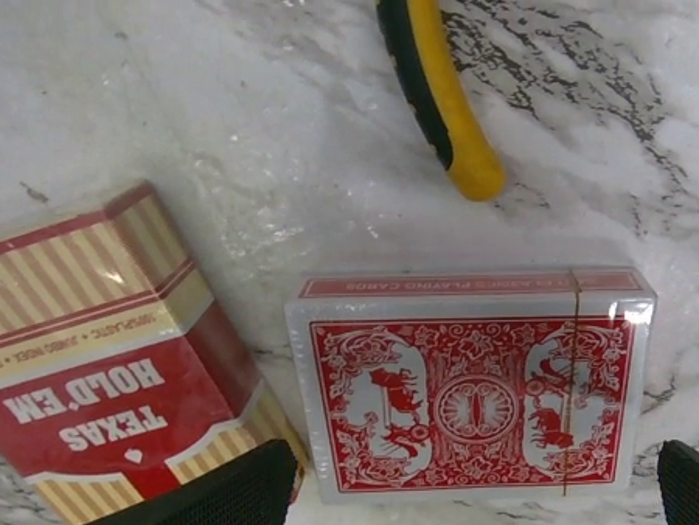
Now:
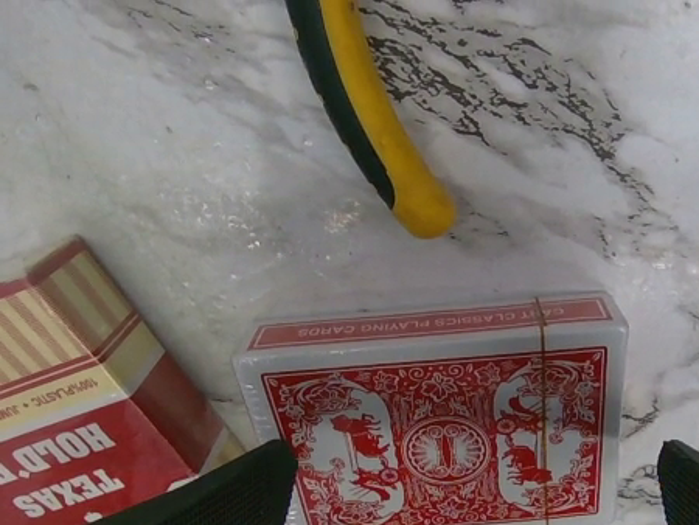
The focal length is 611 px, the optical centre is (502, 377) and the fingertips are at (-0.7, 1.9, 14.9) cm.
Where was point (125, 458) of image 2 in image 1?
[172, 396]
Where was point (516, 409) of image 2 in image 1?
[546, 371]
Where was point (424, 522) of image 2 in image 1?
[448, 481]
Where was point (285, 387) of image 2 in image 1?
[330, 336]
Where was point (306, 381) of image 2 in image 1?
[352, 331]
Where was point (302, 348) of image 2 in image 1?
[350, 299]
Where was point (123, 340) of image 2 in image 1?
[181, 282]
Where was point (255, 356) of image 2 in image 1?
[305, 304]
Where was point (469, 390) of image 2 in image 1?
[504, 350]
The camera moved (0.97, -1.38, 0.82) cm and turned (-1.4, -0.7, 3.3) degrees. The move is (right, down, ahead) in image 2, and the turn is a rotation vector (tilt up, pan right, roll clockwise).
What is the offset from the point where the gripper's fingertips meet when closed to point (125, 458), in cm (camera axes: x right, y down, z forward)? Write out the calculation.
Match in image 1: (172, 396)
Lens distortion: small
Corrected for the turn = (172, 396) rotated by (1.4, 0.7, -3.3) degrees = (183, 400)
Parallax in x = 183 - 125 = 58 px
Pixels from centre = 183 - 502 = -319 px
Depth = (focal length × move right - pixels from centre × move ahead) / parallax = (611 × 0.97 - (-319) × 0.82) / 58 = (592.67 - (-261.58)) / 58 = 854.25 / 58 = 14.7 cm
Right of the camera = (x - centre x) × depth / focal length = (125 - 502) × 14.7 / 611 = -9.1 cm
Down from the camera = (y - centre y) × depth / focal length = (458 - 377) × 14.7 / 611 = 1.9 cm
From the fingertips = (right, down, depth) - fingertips = (-9.1, 1.9, 14.7) - (-0.7, 1.9, 14.9) = (-8.4, 0.0, -0.2) cm
Between the fingers? no
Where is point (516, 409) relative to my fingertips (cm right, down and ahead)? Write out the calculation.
Match in image 1: (546, 371)
Lens distortion: small
Corrected for the turn = (546, 371) rotated by (1.4, 0.7, -3.3) degrees = (553, 353)
Parallax in y = 353 - 409 = -56 px
Pixels from centre = 353 - 377 = -24 px
Depth = (focal length × move down - pixels from centre × move ahead) / parallax = (611 × (-1.38) - (-24) × 0.82) / (-56) = (-843.18 - (-19.68)) / (-56) = -823.5 / (-56) = 14.7 cm
Right of the camera = (x - centre x) × depth / focal length = (516 - 502) × 14.7 / 611 = 0.3 cm
Down from the camera = (y - centre y) × depth / focal length = (409 - 377) × 14.7 / 611 = 0.8 cm
From the fingertips = (right, down, depth) - fingertips = (0.3, 0.8, 14.7) - (-0.7, 1.9, 14.9) = (1.0, -1.1, -0.2) cm
Between the fingers? maybe
